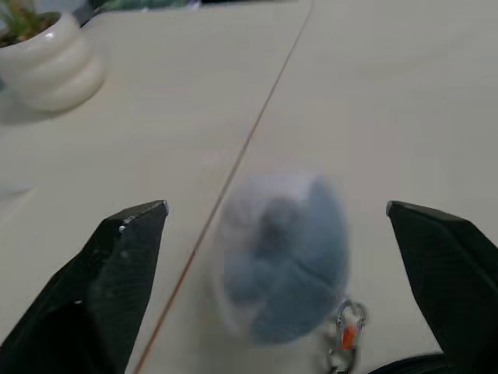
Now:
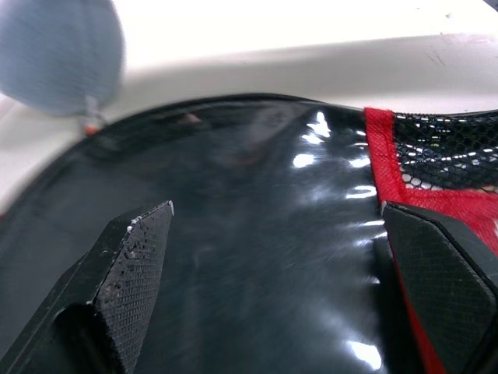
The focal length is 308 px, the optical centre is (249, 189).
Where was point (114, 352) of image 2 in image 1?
on the gripper
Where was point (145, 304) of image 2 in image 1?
on the gripper
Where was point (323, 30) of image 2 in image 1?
out of view
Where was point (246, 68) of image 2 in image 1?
out of view
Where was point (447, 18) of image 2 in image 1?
out of view
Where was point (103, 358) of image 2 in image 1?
on the gripper
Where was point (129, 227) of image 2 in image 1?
on the gripper
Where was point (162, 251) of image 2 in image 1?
on the gripper
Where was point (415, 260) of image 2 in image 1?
on the gripper
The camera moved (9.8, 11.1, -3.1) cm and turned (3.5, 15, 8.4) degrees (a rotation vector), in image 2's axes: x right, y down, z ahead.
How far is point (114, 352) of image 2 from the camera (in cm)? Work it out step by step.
Same point in image 1: it moves with the camera, so can't triangulate
Depth by eye: about 6.1 cm
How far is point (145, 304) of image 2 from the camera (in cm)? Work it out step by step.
Same point in image 1: it moves with the camera, so can't triangulate
Depth by eye: about 7.5 cm
